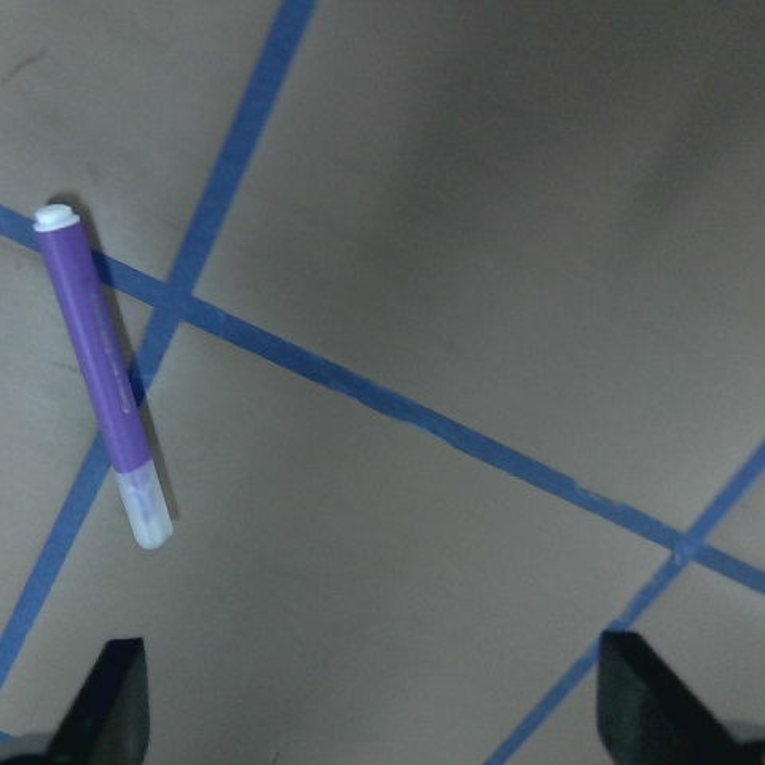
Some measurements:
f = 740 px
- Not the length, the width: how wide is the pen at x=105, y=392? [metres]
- 0.015 m.
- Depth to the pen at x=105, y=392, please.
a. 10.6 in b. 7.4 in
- a. 10.6 in
